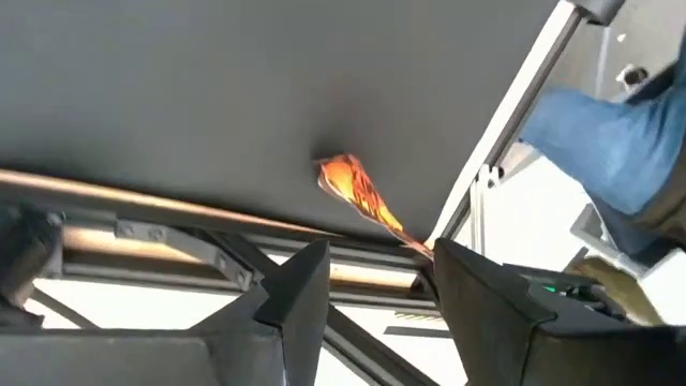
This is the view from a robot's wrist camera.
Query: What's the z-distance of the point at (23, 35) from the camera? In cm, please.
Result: Looks like 20.1 centimetres.
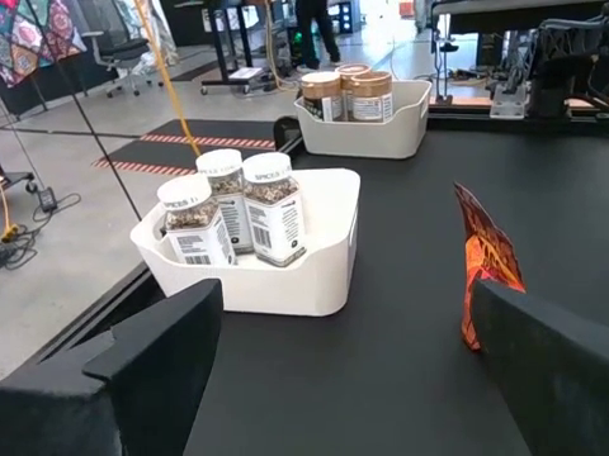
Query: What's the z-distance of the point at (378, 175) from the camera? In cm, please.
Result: Looks like 58.1 centimetres.
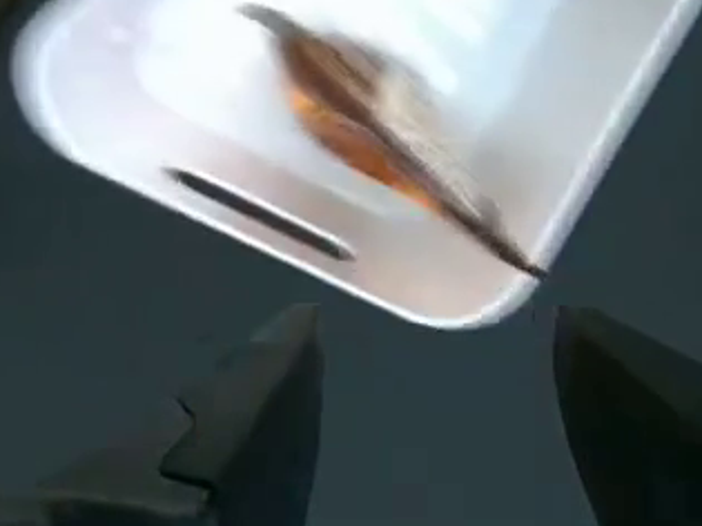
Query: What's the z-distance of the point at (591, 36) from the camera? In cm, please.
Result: Looks like 22.5 centimetres.
